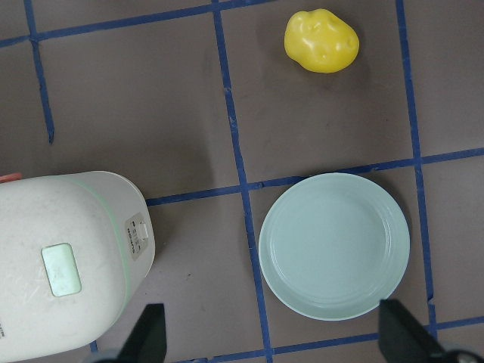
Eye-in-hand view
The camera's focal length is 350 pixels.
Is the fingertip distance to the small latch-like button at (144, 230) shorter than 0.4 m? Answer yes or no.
yes
